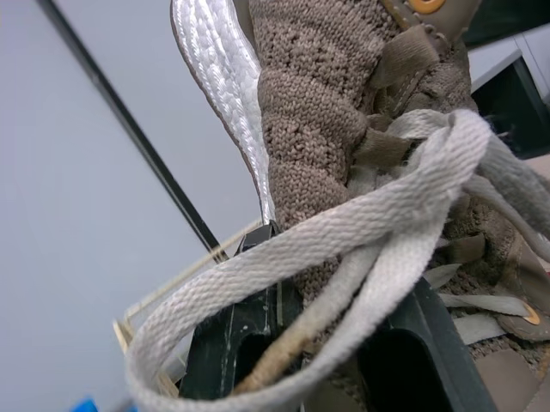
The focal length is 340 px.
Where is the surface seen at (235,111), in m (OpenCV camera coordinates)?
(-0.015, -0.031, 0.114)

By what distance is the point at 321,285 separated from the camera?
0.207 ft

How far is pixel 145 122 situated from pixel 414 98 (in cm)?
73.1

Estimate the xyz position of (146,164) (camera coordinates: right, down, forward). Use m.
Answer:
(-0.282, -0.083, 0.722)

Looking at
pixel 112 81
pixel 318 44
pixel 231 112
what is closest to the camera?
pixel 318 44

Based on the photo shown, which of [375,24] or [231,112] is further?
[231,112]

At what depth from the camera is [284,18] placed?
0.08 meters

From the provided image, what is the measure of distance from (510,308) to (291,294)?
6.0 cm

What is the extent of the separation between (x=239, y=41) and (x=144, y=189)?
25.97 inches

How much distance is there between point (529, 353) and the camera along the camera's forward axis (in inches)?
3.38

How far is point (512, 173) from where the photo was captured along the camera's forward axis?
6.3 cm

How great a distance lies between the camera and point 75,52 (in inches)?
27.20

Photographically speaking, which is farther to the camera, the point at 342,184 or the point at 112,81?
the point at 112,81

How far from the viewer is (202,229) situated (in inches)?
29.32

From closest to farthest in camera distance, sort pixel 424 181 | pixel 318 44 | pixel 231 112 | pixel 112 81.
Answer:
pixel 424 181
pixel 318 44
pixel 231 112
pixel 112 81

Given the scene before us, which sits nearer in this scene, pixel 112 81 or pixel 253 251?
pixel 253 251

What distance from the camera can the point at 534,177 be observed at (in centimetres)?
6.5

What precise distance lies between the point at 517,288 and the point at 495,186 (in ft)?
0.14

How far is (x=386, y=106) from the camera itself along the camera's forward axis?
3.57 inches

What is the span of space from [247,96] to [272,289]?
6.8cm

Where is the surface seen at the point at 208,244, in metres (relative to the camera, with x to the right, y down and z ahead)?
(-0.153, 0.090, 0.745)

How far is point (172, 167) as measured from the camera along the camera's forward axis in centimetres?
74.2

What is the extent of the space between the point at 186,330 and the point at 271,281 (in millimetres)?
17
